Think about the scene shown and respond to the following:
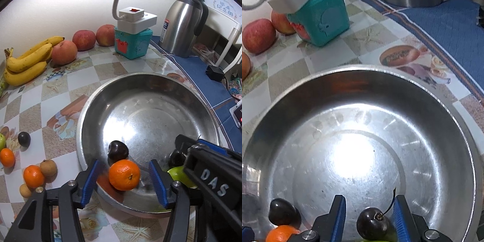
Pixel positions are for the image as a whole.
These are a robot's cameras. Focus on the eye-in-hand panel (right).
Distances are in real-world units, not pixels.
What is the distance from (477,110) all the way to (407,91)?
8.2 cm

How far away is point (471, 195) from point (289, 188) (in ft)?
0.573

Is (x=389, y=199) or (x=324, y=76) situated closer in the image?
(x=389, y=199)

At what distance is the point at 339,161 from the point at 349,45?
6.96 inches

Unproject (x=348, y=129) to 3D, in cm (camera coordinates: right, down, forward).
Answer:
(-1.5, 0.9, 19.4)

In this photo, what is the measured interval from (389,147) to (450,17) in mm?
264

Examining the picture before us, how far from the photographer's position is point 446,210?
5.11 inches

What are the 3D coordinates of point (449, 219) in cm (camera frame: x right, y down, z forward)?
(7.1, 7.8, 12.2)

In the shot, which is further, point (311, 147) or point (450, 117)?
point (311, 147)

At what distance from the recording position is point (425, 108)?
16.5 cm

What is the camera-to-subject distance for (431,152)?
16.1 centimetres

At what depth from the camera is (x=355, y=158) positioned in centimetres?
17.8

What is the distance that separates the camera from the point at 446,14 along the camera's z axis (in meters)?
0.269

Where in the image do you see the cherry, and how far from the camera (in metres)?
(372, 223), 0.126 metres

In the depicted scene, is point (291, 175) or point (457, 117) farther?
point (291, 175)

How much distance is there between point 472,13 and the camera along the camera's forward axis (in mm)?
265

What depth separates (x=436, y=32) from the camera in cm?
24.5

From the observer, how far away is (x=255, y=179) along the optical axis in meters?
0.173
